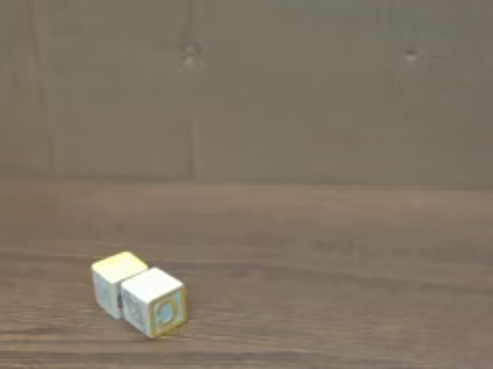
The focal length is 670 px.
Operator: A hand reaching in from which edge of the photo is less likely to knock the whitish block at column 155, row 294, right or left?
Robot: Right
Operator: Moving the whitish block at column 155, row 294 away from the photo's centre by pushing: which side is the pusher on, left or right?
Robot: Right
